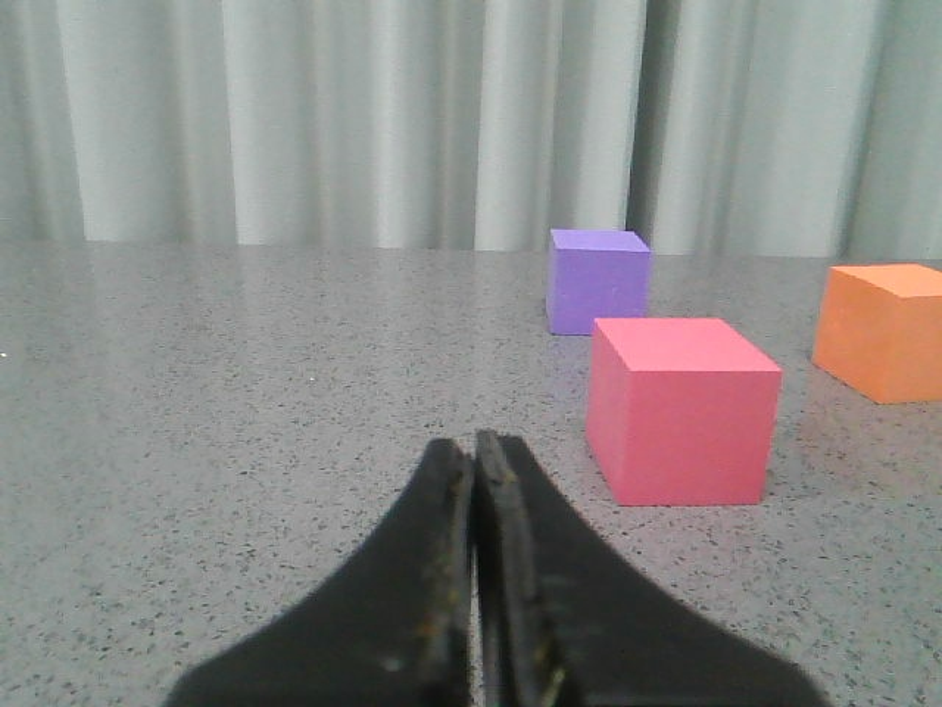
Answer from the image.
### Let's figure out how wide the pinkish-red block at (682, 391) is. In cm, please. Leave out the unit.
8.2

